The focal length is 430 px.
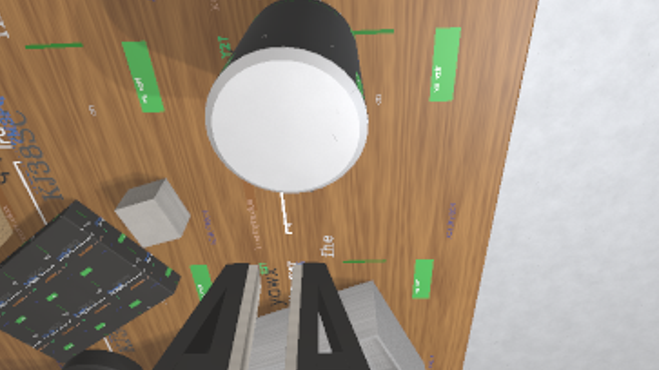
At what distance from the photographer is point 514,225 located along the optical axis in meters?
1.38

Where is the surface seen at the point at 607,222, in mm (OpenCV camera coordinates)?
(882, 113, 1372)

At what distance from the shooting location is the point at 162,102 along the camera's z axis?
300mm

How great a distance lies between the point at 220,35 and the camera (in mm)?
272

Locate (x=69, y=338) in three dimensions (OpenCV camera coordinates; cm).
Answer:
(-25.2, 14.7, 42.2)

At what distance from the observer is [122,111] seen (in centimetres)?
30.5

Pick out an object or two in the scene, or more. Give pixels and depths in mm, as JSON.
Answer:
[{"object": "block", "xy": [153, 213], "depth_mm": 324}, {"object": "can", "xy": [291, 98], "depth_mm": 180}]

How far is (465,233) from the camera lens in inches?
14.55

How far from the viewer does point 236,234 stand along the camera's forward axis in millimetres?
373

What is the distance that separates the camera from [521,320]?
1.65m

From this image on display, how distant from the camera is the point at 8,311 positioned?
1.310 ft
